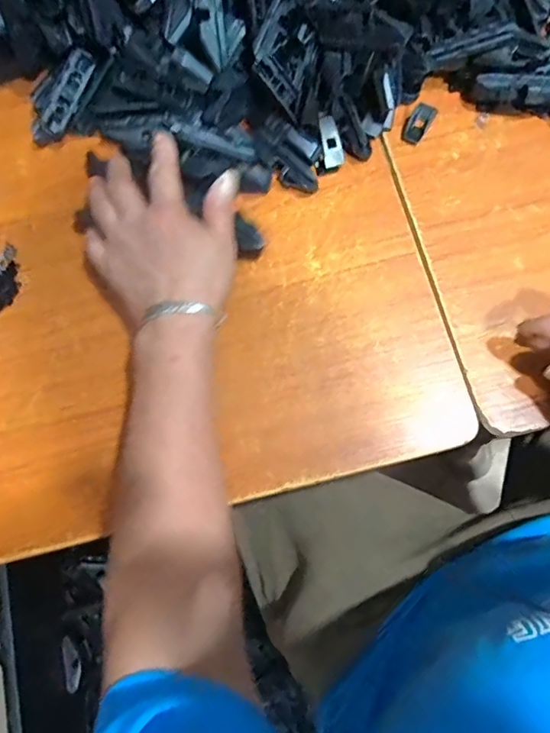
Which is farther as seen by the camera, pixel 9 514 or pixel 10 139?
pixel 10 139

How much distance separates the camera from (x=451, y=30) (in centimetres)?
42.1

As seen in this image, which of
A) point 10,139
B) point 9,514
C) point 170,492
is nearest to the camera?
point 170,492

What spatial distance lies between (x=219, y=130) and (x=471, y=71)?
0.22 metres

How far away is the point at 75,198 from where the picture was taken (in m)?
0.43

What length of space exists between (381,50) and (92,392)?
0.36 m

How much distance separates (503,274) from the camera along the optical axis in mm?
393

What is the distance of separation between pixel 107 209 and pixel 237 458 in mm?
217

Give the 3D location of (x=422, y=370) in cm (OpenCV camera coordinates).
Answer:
(11.4, 0.3, 37.7)

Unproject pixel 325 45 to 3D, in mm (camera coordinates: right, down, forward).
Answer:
(42, -267, 402)

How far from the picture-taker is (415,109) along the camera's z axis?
42.7 centimetres

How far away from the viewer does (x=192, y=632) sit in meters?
0.26

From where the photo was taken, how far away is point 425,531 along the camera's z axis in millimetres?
462

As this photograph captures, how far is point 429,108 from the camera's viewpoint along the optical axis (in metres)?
0.43

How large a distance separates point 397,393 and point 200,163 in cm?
24.6

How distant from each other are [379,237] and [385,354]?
102 millimetres

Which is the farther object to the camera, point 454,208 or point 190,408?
point 454,208

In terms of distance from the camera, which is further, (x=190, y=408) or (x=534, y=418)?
(x=534, y=418)

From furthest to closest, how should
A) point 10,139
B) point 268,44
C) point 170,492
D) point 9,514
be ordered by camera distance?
point 10,139 > point 268,44 > point 9,514 > point 170,492

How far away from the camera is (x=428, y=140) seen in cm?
42.6

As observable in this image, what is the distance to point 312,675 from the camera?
0.40m

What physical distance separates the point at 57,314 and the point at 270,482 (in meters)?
0.22

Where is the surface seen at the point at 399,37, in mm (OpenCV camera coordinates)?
(96, -256, 376)
